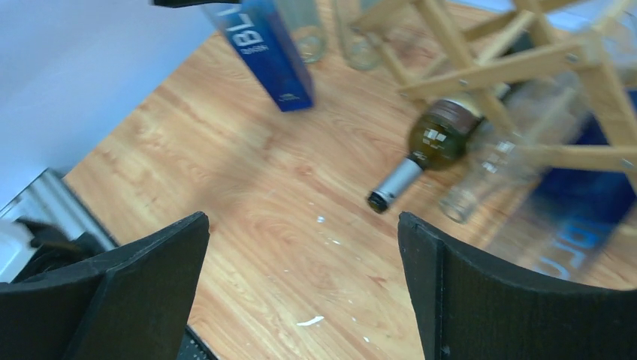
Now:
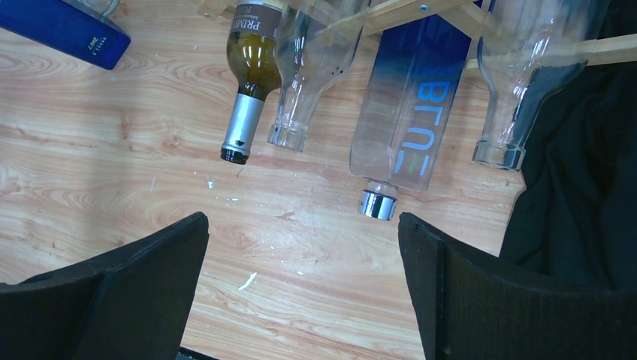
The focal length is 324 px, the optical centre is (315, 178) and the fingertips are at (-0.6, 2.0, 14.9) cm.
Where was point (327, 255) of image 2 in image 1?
[401, 336]
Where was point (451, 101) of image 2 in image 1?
[594, 252]
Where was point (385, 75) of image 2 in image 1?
[534, 208]
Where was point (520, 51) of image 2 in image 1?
out of view
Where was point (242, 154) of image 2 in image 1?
[386, 206]
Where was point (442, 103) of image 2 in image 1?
[581, 249]
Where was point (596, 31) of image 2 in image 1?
out of view
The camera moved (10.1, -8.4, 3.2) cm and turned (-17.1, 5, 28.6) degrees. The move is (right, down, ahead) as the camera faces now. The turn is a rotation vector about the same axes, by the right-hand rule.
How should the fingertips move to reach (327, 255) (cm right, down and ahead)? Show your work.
In image 1: (401, 336)
Lens distortion: small
Without the rotation = (401, 336) rotated by (17.1, -5, -28.6) degrees = (403, 184)
Shift in x = 403 - 327 = 76 px
Pixels from centre = 403 - 315 = 88 px
Depth = (focal length * move right - pixels from centre * move ahead) / shift = (324 * 10.1 - 88 * 3.2) / 76 = (3272.4 - 281.6) / 76 = 2990.8 / 76 = 39.4 cm
Right of the camera = (x - centre x) * depth / focal length = (327 - 315) * 39.4 / 324 = 1.5 cm
Down from the camera = (y - centre y) * depth / focal length = (255 - 178) * 39.4 / 324 = 9.4 cm
From the fingertips = (right, down, depth) - fingertips = (1.5, 9.4, 39.4) - (-0.6, 2.0, 14.9) = (2.1, 7.4, 24.5) cm
Between the fingers? no
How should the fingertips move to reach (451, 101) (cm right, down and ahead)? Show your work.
In image 1: (594, 252)
Lens distortion: small
Without the rotation = (594, 252) rotated by (17.1, -5, -28.6) degrees = (536, 25)
Shift in x = 536 - 451 = 85 px
Pixels from centre = 536 - 315 = 221 px
Depth = (focal length * move right - pixels from centre * move ahead) / shift = (324 * 10.1 - 221 * 3.2) / 85 = (3272.4 - 707.2) / 85 = 2565.2 / 85 = 30.2 cm
Right of the camera ~ 12.8 cm
Down from the camera ~ -7.2 cm
From the fingertips = (right, down, depth) - fingertips = (12.8, -7.2, 30.2) - (-0.6, 2.0, 14.9) = (13.4, -9.2, 15.3) cm
Between the fingers? no
